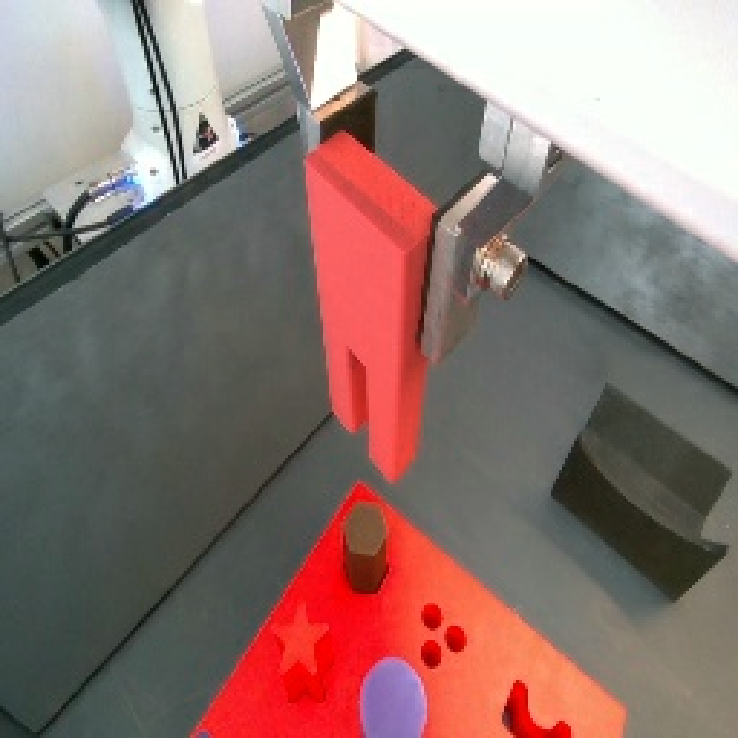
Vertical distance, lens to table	15.6 inches
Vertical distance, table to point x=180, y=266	5.3 inches
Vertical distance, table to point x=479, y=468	0.0 inches
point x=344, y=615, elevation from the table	1.9 inches
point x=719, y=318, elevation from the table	1.6 inches
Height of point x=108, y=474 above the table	2.9 inches
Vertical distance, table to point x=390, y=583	2.0 inches
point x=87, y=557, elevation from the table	2.0 inches
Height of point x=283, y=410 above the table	1.2 inches
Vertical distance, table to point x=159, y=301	5.0 inches
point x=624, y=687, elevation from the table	0.0 inches
